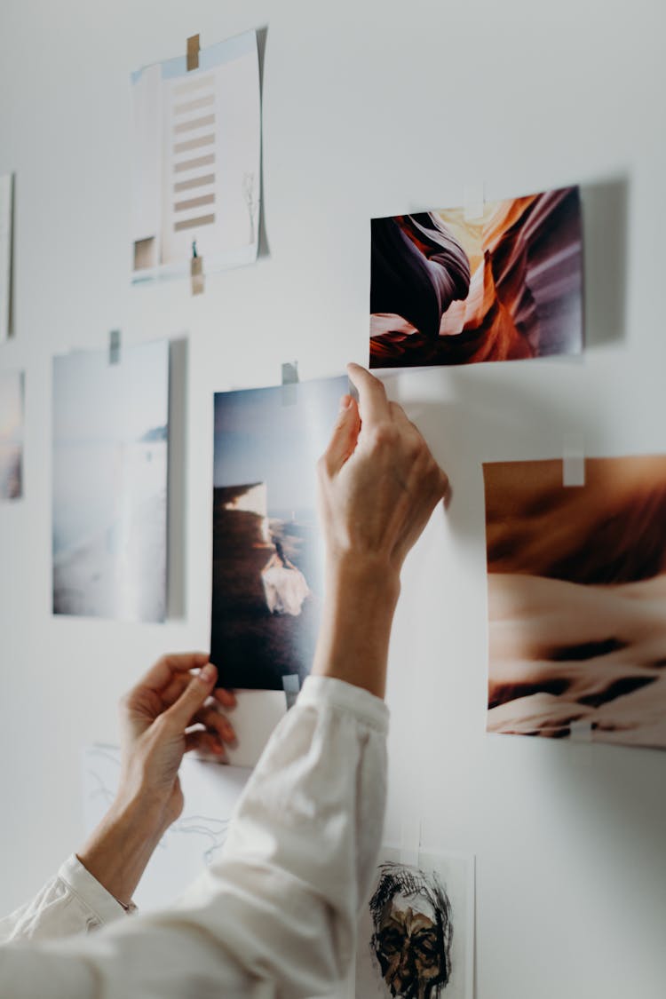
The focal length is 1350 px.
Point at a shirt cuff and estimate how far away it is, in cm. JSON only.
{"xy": [345, 701], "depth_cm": 118.8}
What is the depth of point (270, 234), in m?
1.47
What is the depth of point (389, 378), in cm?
139.3
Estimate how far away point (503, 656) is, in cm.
132.4
